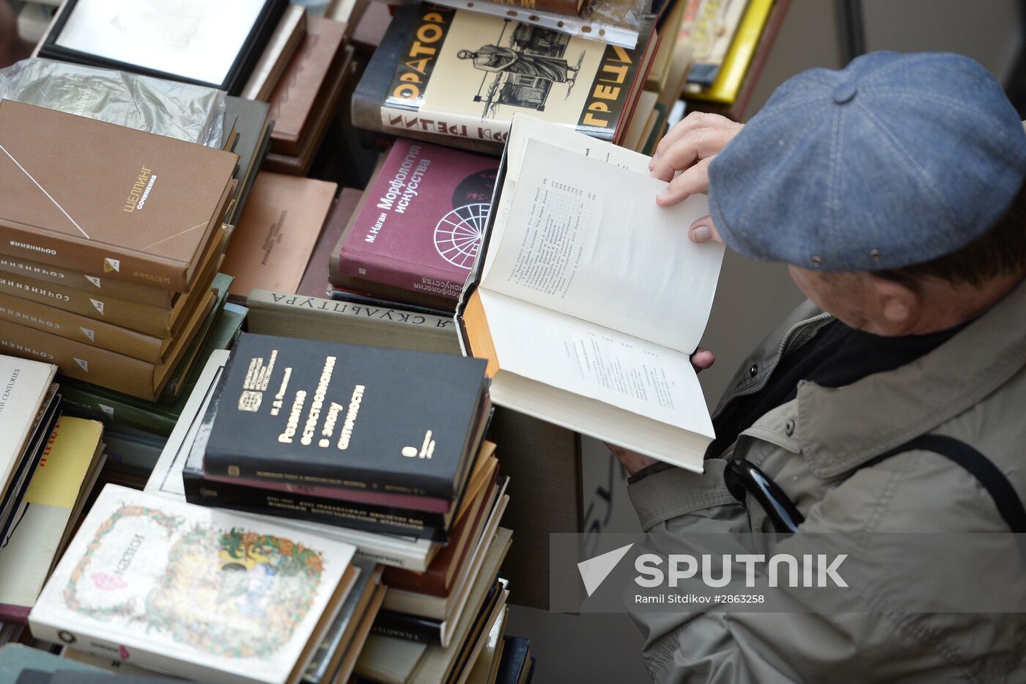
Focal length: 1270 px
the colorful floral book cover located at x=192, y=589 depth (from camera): 839mm.
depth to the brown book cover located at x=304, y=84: 1247mm.
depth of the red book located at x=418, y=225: 1103mm.
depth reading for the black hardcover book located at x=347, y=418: 860mm.
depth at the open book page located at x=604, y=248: 1004mm.
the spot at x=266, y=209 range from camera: 1191mm.
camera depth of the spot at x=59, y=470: 976mm.
